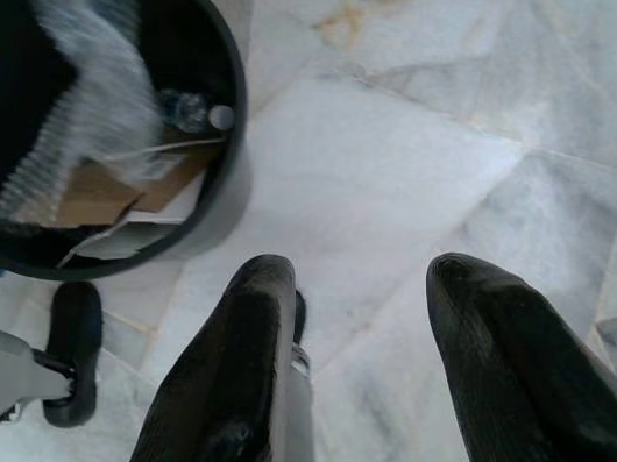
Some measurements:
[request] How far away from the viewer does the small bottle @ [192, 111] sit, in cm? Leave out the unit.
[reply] 50.4
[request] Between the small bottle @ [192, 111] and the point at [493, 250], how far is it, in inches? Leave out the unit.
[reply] 16.8
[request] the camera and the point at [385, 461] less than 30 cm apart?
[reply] No
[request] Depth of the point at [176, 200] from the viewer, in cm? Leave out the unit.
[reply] 48.4
